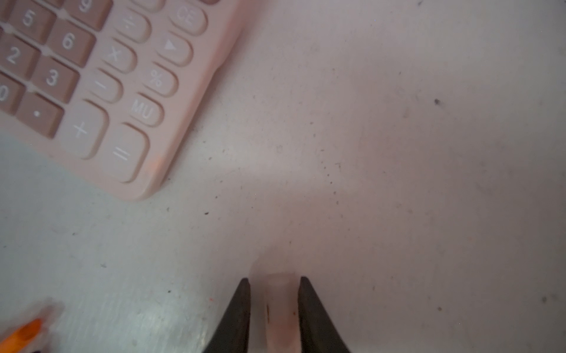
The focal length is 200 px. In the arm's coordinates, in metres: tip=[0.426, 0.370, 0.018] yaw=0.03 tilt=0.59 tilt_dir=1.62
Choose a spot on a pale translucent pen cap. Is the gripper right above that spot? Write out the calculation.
Pale translucent pen cap: pixel (280, 308)
Where the gripper would land: (269, 284)
Error right in the image: about 0.006 m
Error up in the image: about -0.010 m
Image right, in the arm's axes = (cos(yaw), sin(yaw)) = (cos(0.03), sin(0.03)) = (1.000, 0.030)
Image up, in the arm's axes = (-sin(yaw), cos(yaw)) = (-0.030, 1.000)
Move = error right * image right + error up * image up = 0.006 * (1.000, 0.030) + (-0.010) * (-0.030, 1.000) = (0.006, -0.010) m
New position = tip + move = (0.426, 0.370) + (0.006, -0.010) = (0.432, 0.360) m
Distance to move = sqrt(0.006^2 + (-0.010)^2) = 0.012 m
Lined up (within 0.02 m)? 0.012 < 0.02, so yes
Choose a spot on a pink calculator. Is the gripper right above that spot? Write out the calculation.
Pink calculator: pixel (91, 76)
Where the gripper would land: (269, 284)
Error right in the image: about -0.078 m
Error up in the image: about 0.090 m
Image right, in the arm's axes = (cos(yaw), sin(yaw)) = (cos(0.03), sin(0.03)) = (1.000, 0.030)
Image up, in the arm's axes = (-sin(yaw), cos(yaw)) = (-0.030, 1.000)
Move = error right * image right + error up * image up = -0.078 * (1.000, 0.030) + 0.090 * (-0.030, 1.000) = (-0.081, 0.088) m
New position = tip + move = (0.426, 0.370) + (-0.081, 0.088) = (0.345, 0.458) m
Distance to move = sqrt((-0.081)^2 + 0.088^2) = 0.120 m
Lined up (within 0.02 m)? 0.120 >= 0.02, so no
